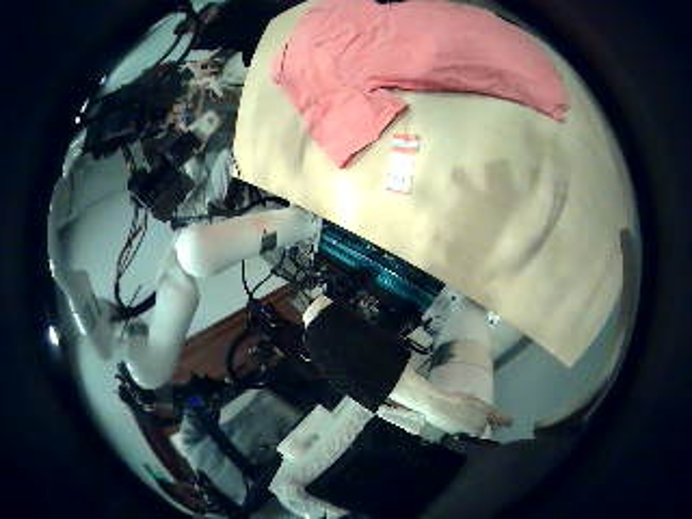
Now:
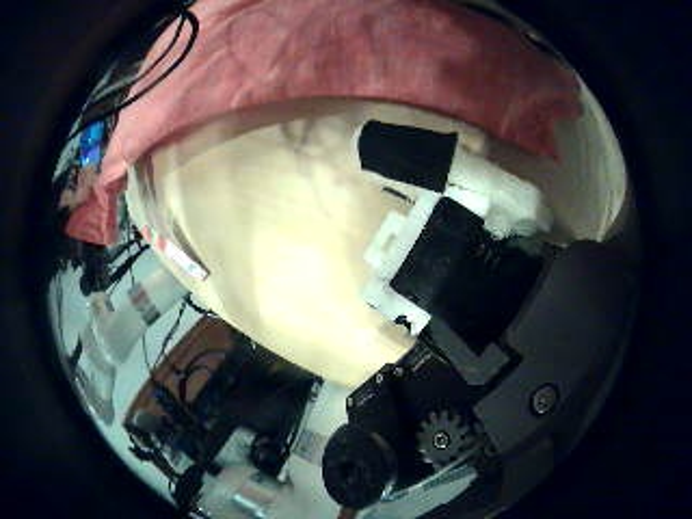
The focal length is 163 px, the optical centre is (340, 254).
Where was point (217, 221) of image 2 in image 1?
[447, 151]
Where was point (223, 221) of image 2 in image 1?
[453, 151]
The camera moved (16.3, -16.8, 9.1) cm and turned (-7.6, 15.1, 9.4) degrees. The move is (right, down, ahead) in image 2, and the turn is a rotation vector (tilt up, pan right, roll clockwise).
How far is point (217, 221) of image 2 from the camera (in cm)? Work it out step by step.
In image 1: (447, 151)
Lens distortion: too large to triangulate
Depth by eye ≈ 9.8 cm
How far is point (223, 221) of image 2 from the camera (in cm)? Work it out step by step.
In image 1: (453, 151)
Lens distortion: too large to triangulate
Depth by eye ≈ 9.5 cm
